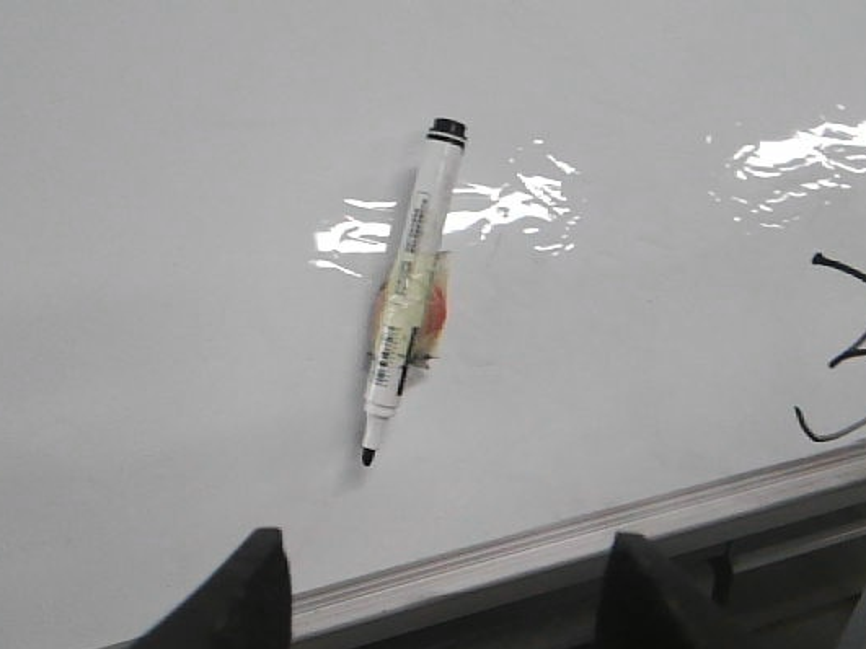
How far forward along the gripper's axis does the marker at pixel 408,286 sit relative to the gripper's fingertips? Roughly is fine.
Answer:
203 mm from the fingertips.
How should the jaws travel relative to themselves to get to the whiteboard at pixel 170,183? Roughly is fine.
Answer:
Shift 102 mm left, 27 mm up and 215 mm forward.
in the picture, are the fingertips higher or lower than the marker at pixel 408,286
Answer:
In the picture, the fingertips appear lower than the marker at pixel 408,286.
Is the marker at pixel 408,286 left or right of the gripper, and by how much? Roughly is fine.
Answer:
Estimate: 12 mm left.
